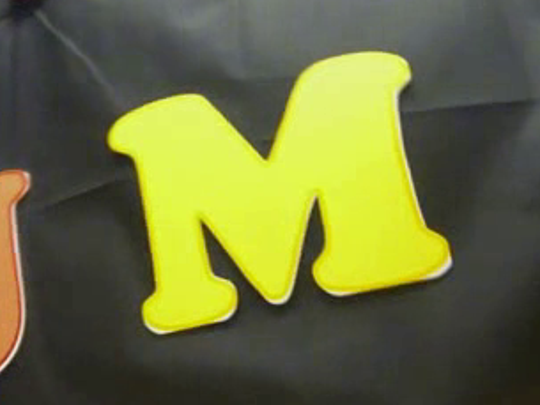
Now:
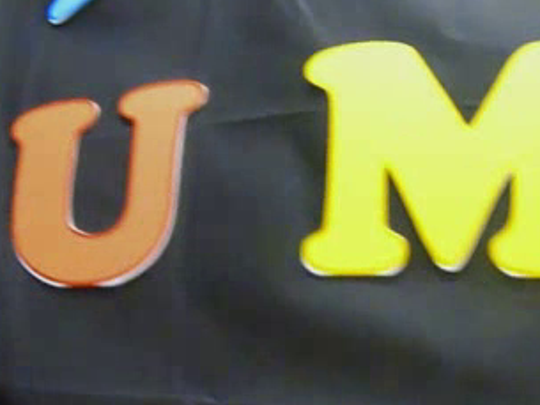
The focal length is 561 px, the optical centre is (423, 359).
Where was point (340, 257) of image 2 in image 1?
[177, 312]
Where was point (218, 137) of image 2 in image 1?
[46, 219]
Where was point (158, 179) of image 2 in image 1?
[4, 271]
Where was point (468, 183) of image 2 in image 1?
[277, 215]
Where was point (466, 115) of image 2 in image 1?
[262, 151]
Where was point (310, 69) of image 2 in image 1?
[113, 138]
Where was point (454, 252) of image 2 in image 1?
[279, 284]
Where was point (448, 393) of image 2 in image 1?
out of view
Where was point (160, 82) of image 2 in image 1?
out of view
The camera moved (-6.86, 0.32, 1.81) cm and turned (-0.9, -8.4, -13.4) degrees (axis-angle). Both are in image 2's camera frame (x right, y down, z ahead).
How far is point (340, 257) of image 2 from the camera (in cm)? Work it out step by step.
Same point in image 1: (177, 312)
Lens distortion: too large to triangulate
Estimated depth ~ 54.0 cm
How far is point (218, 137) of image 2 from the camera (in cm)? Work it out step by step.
Same point in image 1: (46, 219)
Lens distortion: too large to triangulate
Estimated depth ~ 53.7 cm
